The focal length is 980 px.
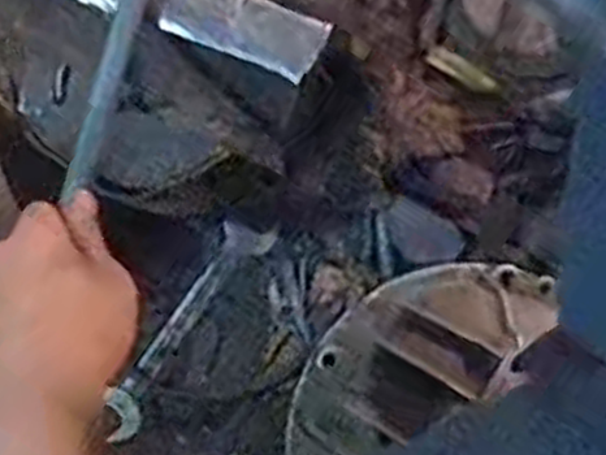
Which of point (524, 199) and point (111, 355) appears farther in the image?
point (524, 199)

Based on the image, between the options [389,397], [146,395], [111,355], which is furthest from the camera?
[146,395]

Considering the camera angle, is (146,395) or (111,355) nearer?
(111,355)

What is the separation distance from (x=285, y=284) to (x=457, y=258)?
153mm

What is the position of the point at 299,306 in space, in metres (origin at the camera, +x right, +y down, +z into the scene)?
(-0.004, 0.069, 0.884)

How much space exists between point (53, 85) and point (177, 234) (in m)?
0.22

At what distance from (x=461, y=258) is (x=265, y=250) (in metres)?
0.17

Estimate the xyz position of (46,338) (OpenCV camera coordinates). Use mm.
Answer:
(-113, 49, 429)

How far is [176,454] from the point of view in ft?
2.78

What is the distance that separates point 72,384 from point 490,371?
390 mm

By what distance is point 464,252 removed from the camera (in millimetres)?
896

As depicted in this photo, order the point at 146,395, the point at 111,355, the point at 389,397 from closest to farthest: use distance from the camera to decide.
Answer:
the point at 111,355 → the point at 389,397 → the point at 146,395

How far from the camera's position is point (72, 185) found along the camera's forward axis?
1.655 feet

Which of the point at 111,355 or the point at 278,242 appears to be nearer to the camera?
the point at 111,355

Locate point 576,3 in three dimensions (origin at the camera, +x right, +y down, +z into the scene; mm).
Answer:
(101, -83, 373)

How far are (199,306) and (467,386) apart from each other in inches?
10.08

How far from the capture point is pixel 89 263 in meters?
0.45

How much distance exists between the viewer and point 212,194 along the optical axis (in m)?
0.88

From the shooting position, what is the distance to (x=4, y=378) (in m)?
0.41

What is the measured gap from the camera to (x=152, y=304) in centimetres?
86.6

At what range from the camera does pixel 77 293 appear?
0.45m

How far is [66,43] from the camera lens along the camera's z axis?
2.157ft

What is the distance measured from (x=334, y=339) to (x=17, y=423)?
0.47 m
